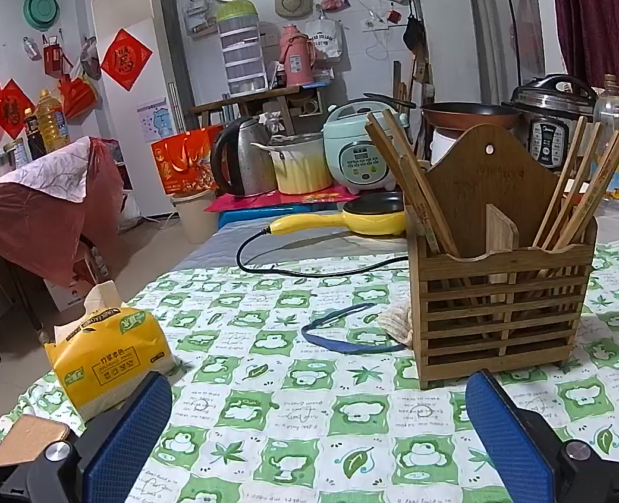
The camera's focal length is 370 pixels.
Looking at this photo, is the slatted wooden utensil holder located at (500, 301) farther from the camera than the yellow tissue pack located at (110, 355)? (yes/no) No
Looking at this photo, what's the depth of the brown phone-like slab located at (30, 438)? 22.3 centimetres
Tell me how far it is between the green-and-white checked tablecloth located at (319, 492) and the yellow tissue pack located at (110, 355). 21.7 centimetres
Distance from camera: which is greater, the green-and-white checked tablecloth located at (319, 492) or the blue strap located at (341, 348)? The blue strap
Out of the point at (132, 90) and the point at (585, 236), which is closer in? The point at (585, 236)
Estimate the distance between the camera and the point at (477, 414). 9.4 centimetres
Need depth of the point at (122, 236) from the camera. 243.4 centimetres
